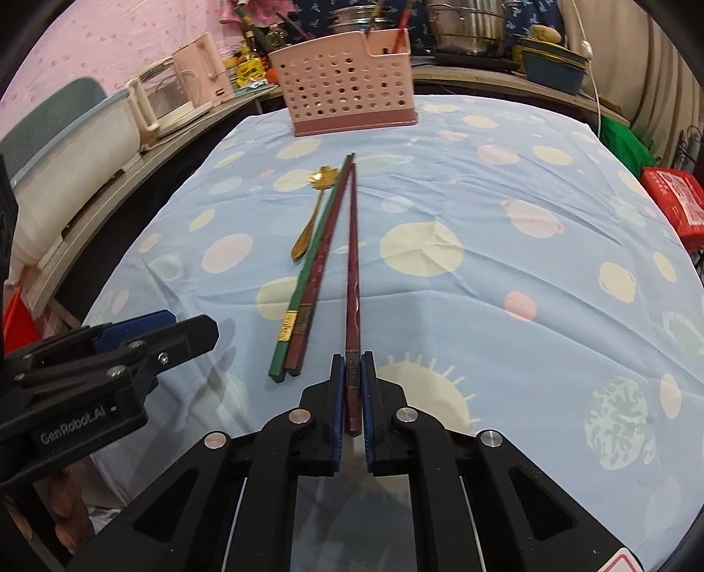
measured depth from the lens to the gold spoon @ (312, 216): 0.211 metres.
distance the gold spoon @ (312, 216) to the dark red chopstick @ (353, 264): 0.070 metres.
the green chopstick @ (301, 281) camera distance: 0.165 metres.
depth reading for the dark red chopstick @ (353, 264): 0.169 metres.
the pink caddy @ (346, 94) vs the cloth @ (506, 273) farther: The pink caddy.
